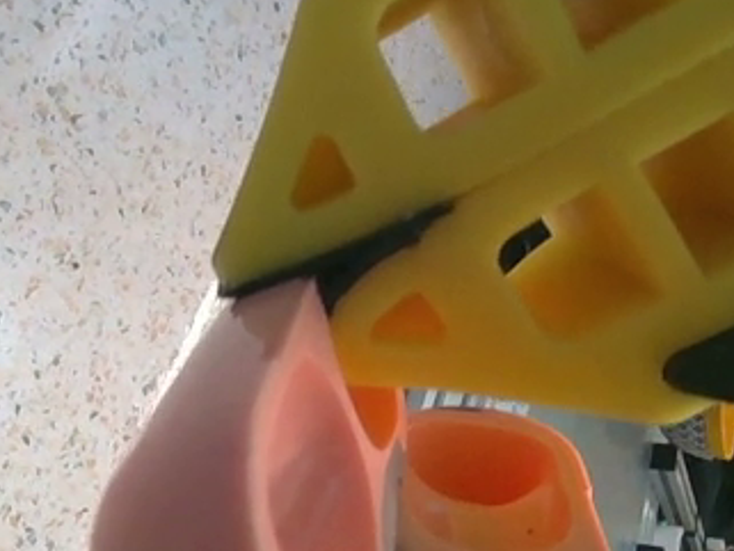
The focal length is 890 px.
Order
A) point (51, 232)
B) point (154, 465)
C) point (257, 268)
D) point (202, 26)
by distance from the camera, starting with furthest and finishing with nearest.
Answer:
point (202, 26)
point (51, 232)
point (257, 268)
point (154, 465)

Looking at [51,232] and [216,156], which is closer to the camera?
[51,232]

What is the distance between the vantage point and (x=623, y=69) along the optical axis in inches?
2.40

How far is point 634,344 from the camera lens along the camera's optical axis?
0.223 ft

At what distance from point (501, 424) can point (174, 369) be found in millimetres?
193

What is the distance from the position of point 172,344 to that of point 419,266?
213 millimetres

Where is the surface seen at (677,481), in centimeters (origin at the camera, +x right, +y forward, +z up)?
(34.0, 93.8, -22.5)

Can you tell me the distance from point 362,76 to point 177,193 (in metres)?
0.216

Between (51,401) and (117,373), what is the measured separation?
0.91 inches

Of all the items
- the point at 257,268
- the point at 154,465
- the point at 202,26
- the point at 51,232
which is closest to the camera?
the point at 154,465

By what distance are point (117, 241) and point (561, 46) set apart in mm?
209

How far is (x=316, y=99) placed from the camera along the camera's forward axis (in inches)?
2.68

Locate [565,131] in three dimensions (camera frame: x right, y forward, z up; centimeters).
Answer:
(1.4, 6.3, 1.0)

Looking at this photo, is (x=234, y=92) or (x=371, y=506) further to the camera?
(x=234, y=92)

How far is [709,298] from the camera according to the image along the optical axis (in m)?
0.065

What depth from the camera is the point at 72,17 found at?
240mm

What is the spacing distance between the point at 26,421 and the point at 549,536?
17.9 centimetres

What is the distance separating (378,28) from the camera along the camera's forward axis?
0.216ft

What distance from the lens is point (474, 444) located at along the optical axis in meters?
0.095

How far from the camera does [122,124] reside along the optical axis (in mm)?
255

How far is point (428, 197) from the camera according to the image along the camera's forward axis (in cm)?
6.8

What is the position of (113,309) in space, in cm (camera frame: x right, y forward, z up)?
(-6.9, 25.2, -1.0)

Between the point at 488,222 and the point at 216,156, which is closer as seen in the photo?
the point at 488,222
